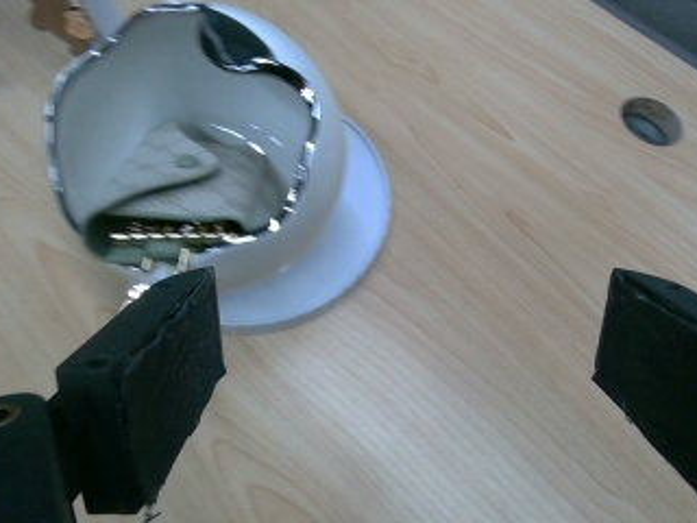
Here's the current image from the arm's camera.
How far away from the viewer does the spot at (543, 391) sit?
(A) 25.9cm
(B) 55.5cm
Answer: A
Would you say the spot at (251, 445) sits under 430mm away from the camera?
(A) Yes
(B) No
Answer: A
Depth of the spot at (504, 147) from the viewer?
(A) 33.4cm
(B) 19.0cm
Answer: A
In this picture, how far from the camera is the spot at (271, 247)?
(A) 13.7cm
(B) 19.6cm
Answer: B
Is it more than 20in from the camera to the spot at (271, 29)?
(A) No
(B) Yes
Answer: A
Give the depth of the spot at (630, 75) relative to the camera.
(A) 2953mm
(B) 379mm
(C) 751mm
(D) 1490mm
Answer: B
